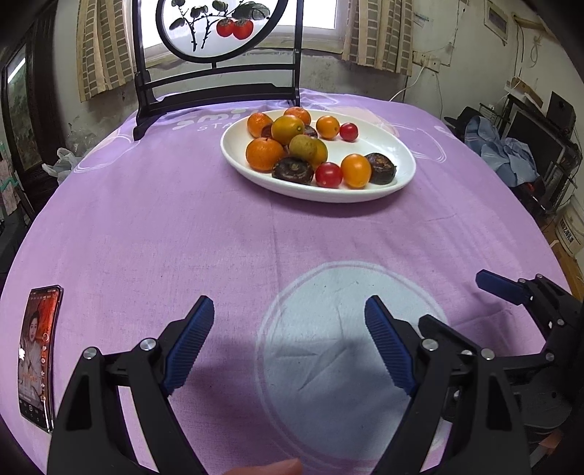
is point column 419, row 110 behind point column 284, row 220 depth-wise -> Yes.
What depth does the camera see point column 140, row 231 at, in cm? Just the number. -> 19
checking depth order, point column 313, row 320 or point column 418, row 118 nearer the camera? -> point column 313, row 320
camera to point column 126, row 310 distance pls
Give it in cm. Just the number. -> 14
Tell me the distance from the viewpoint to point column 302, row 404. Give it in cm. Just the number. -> 11
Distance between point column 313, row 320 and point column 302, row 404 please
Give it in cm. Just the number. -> 6
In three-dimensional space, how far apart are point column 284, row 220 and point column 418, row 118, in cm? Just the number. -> 52
